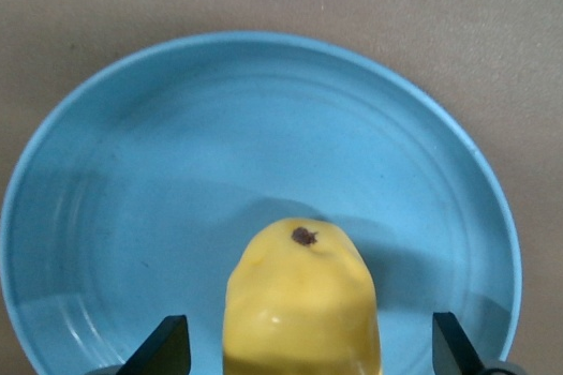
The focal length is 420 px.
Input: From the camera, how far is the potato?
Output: 0.116 meters.
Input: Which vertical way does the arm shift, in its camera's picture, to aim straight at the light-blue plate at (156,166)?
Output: Up.
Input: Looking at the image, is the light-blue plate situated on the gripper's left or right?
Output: Left.
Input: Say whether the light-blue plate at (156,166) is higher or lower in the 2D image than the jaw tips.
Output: Higher.
